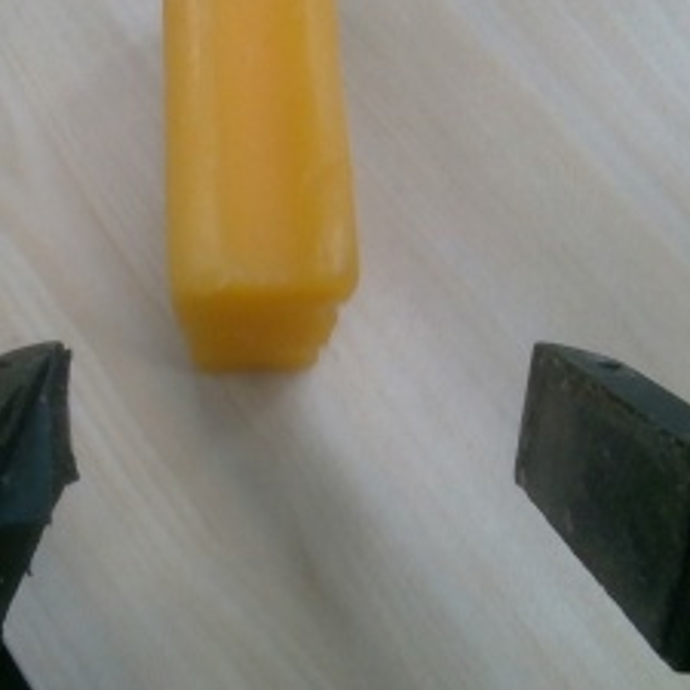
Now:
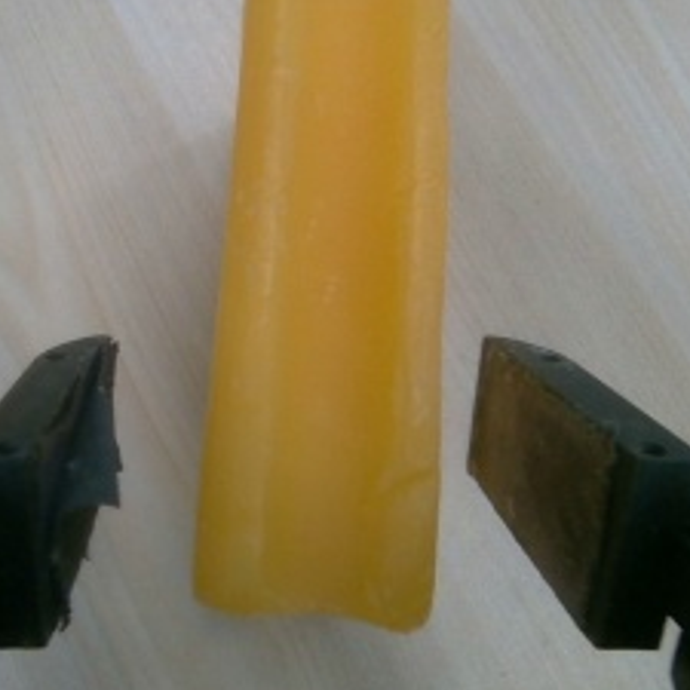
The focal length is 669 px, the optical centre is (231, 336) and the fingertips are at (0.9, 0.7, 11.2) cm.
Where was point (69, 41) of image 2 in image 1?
out of view
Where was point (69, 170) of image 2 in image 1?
[37, 78]
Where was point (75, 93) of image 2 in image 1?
[33, 14]
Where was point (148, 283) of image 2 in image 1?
[119, 162]
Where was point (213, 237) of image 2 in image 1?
[165, 119]
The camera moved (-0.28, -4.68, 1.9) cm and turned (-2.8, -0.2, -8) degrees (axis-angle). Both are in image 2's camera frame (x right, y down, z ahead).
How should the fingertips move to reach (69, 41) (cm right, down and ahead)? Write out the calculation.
In image 1: out of view, so can't triangulate
Estimated depth ≈ 16.8 cm
Right of the camera = (x - centre x) · depth / focal length = (69 - 231) · 16.8 / 669 = -4.1 cm
Down from the camera = (y - centre y) · depth / focal length = (41 - 336) · 16.8 / 669 = -7.4 cm
Offset = (right, down, depth) - fingertips = (-4.1, -7.4, 16.8) - (0.9, 0.7, 11.2) = (-5.0, -8.1, 5.6) cm
Would the fingertips close on that exact spot? no
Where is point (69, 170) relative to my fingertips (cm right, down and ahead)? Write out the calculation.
In image 1: (37, 78)
Lens distortion: small
With the camera's turn undone = (37, 78) rotated by (2.8, 0.2, 8) degrees = (76, 15)
Disparity in y = 15 - 170 = -155 px
Pixels from centre = 15 - 336 = -321 px
Depth = (focal length · move down - pixels from centre · move ahead) / disparity = (669 · (-4.68) - (-321) · 1.9) / (-155) = (-3130.92 - (-609.9)) / (-155) = -2521.02 / (-155) = 16.3 cm
Right of the camera = (x - centre x) · depth / focal length = (69 - 231) · 16.3 / 669 = -3.9 cm
Down from the camera = (y - centre y) · depth / focal length = (170 - 336) · 16.3 / 669 = -4.0 cm
Offset = (right, down, depth) - fingertips = (-3.9, -4.0, 16.3) - (0.9, 0.7, 11.2) = (-4.8, -4.7, 5.1) cm
Would the fingertips close on that exact spot? no
